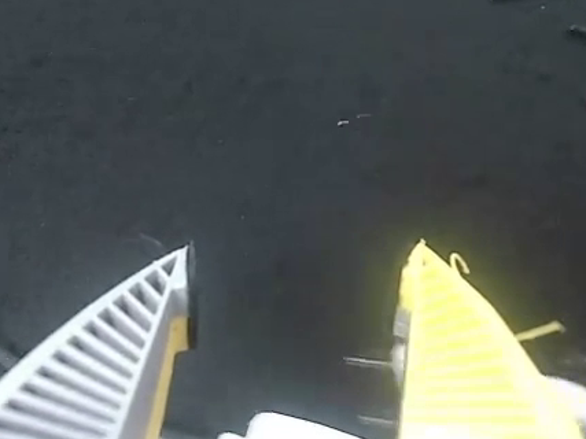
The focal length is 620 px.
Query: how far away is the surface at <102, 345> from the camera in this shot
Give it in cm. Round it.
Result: It's 10 centimeters away.
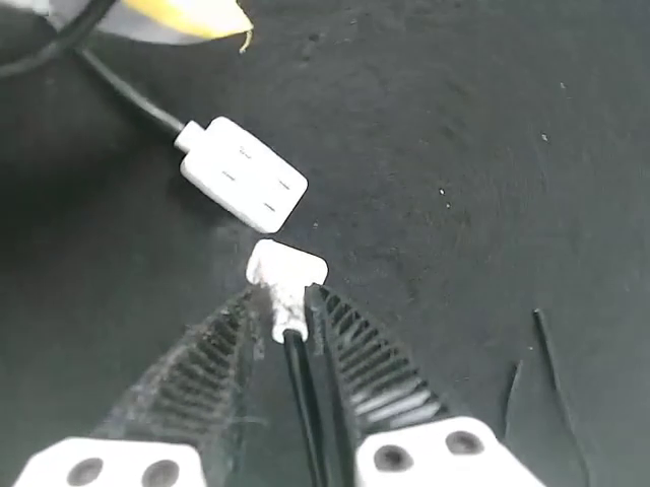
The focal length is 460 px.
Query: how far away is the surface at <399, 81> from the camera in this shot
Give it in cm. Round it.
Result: It's 24 centimeters away.
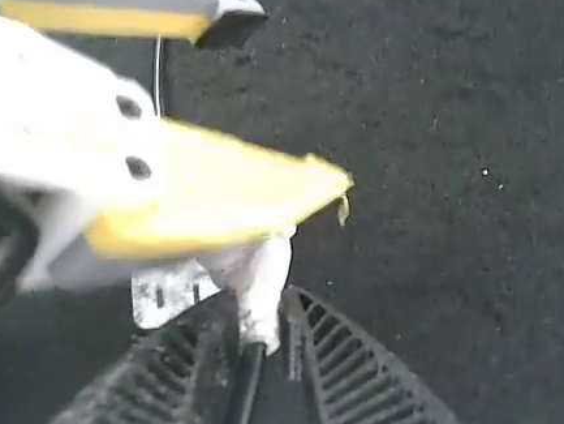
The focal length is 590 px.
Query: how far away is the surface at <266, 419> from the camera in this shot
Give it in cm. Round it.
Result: It's 21 centimeters away.
